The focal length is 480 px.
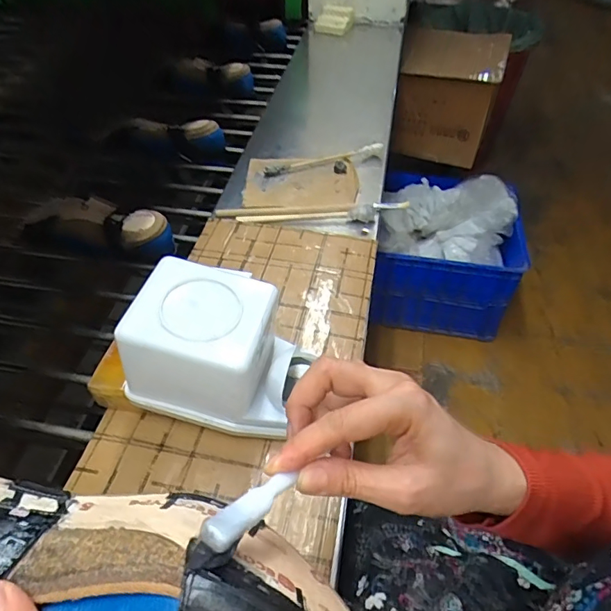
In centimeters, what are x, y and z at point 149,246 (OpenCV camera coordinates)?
(-20.8, -7.8, 63.6)

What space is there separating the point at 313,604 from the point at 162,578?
0.07m

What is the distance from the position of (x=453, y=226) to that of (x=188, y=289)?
1200mm

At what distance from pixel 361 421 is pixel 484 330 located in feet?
4.51

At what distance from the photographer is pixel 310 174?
29.12 inches

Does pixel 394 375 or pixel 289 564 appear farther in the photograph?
pixel 394 375

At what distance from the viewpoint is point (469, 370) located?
4.939ft

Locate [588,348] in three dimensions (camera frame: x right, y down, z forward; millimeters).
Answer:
(918, 138, 1542)

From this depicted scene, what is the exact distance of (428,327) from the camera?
1.53 meters

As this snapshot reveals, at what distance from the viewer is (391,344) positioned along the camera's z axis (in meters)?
1.54

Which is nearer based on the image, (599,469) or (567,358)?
(599,469)

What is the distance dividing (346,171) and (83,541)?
0.64 metres

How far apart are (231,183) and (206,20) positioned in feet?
2.05

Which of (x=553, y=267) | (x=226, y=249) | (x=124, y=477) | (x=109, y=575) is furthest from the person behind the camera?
(x=553, y=267)

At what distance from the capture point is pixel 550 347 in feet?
5.02

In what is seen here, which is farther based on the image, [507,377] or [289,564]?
[507,377]

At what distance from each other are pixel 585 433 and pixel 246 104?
1.27 metres

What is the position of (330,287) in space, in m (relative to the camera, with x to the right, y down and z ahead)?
(0.031, -0.021, 0.572)

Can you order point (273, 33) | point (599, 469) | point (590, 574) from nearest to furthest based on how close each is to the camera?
point (590, 574) < point (599, 469) < point (273, 33)

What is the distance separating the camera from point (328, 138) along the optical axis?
915 mm

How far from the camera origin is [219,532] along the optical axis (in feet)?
0.61

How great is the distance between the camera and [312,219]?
669 mm

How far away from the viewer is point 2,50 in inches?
49.99
